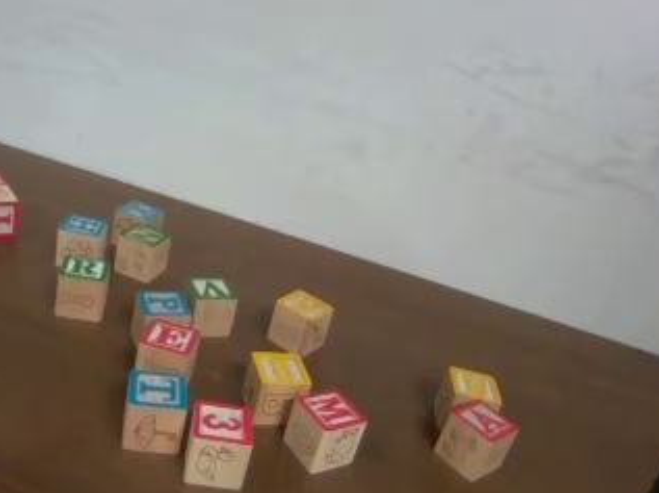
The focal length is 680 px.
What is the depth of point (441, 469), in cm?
39.3
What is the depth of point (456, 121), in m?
0.560
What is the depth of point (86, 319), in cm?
44.7
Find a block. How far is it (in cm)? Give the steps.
Location: (221, 444)
Edges: (213, 485), (227, 403)
Apparent span = √((227 - 213)² + (485 - 403)²) = 83 px
Real span ≈ 4.1 cm
Depth = focal length × real span / apparent span = 680 × 4.1 / 83 = 33.6 cm
